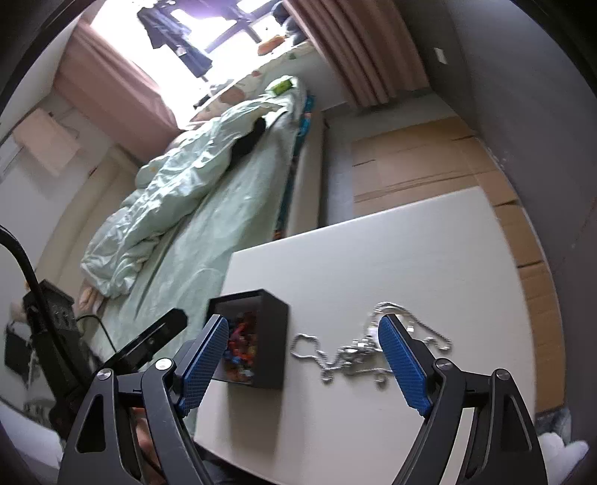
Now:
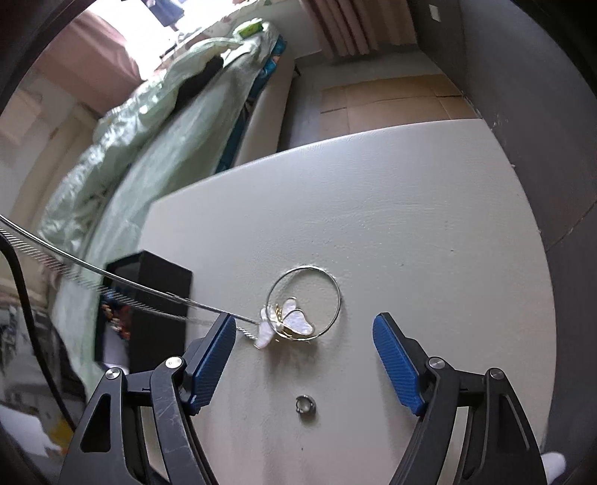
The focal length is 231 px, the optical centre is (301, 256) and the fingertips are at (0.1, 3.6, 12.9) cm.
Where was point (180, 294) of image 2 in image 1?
[282, 321]
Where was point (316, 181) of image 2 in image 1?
[373, 245]
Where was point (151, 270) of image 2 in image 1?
[267, 303]
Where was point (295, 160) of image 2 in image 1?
[354, 228]
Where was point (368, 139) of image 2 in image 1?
[402, 212]
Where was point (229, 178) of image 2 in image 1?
[304, 238]
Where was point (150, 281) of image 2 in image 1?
[267, 312]
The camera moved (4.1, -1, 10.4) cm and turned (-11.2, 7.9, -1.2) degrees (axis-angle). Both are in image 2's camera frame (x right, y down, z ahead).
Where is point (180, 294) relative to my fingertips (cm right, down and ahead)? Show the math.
Same point in image 1: (282, 321)
Lens distortion: too large to triangulate
Depth ≈ 17.7 cm
Right of the camera ≈ -10.5 cm
Down from the camera ≈ 3.2 cm
Offset = (right, down, depth) − fingertips = (-10.5, 3.2, 17.7) − (0.1, 3.6, 12.9) = (-10.6, -0.4, 4.8) cm
Is that point where the fingertips would close? no
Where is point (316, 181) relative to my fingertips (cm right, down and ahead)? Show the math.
Same point in image 1: (373, 245)
Lens distortion: too large to triangulate
Depth ≈ 17.5 cm
Right of the camera ≈ 1.2 cm
Down from the camera ≈ -5.9 cm
Offset = (right, down, depth) − fingertips = (1.2, -5.9, 17.5) − (0.1, 3.6, 12.9) = (1.1, -9.5, 4.6) cm
Is that point where the fingertips would close? no
